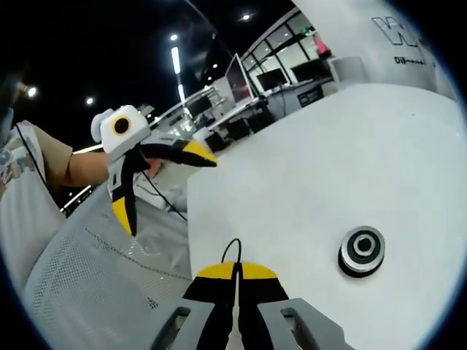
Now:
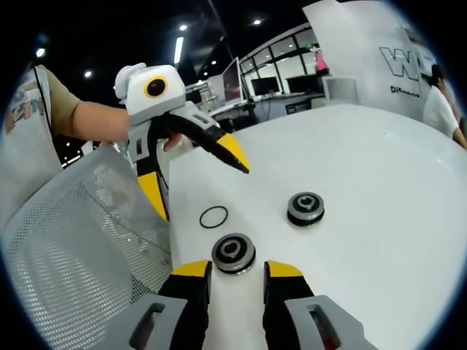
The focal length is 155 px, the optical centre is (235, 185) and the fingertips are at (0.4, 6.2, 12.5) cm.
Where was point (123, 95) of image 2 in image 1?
[99, 139]
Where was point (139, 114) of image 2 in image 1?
[114, 152]
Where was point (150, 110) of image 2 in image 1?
[122, 146]
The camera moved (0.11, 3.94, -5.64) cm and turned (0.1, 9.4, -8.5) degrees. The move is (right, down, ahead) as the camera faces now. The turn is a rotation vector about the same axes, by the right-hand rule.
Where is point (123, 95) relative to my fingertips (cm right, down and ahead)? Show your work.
Same point in image 1: (99, 139)
Lens distortion: too large to triangulate
Estimated depth ~ 13.8 cm
Right of the camera ~ -14.8 cm
Down from the camera ~ -12.0 cm
Offset = (right, down, depth) - fingertips = (-14.8, -12.0, 13.8) - (0.4, 6.2, 12.5) = (-15.2, -18.2, 1.3) cm
Between the fingers? no
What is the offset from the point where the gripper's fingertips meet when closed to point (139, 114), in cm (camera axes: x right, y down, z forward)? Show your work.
Same point in image 1: (114, 152)
Lens distortion: large, but it mostly cancels out here
Corrected for the turn = (114, 152) rotated by (-0.1, -9.4, 8.5) degrees = (75, 125)
Disparity in x = 75 - 139 = -64 px
Pixels from centre = 75 - 235 = -160 px
Depth = (focal length * move right - pixels from centre * move ahead) / disparity = (155 * 0.11 - (-160) * (-5.64)) / (-64) = (17.05 - 902.4) / (-64) = -885.35 / (-64) = 13.8 cm
Right of the camera ~ -10.9 cm
Down from the camera ~ -8.0 cm
Offset = (right, down, depth) - fingertips = (-10.9, -8.0, 13.8) - (0.4, 6.2, 12.5) = (-11.3, -14.2, 1.3) cm
Between the fingers? no
